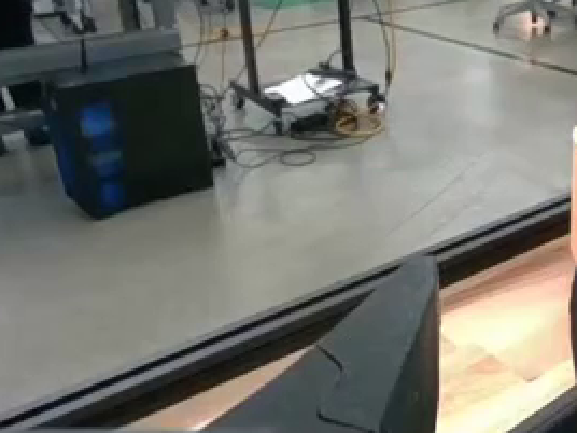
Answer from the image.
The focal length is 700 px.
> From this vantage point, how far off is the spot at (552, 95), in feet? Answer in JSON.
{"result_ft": 10.6}
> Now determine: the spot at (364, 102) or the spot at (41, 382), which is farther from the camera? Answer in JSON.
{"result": "spot at (364, 102)"}
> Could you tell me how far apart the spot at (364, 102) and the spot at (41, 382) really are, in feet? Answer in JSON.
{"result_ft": 6.5}
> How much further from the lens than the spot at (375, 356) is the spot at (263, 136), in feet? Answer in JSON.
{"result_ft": 10.9}
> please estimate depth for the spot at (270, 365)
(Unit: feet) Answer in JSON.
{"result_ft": 1.2}
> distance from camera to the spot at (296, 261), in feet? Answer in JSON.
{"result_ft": 7.6}
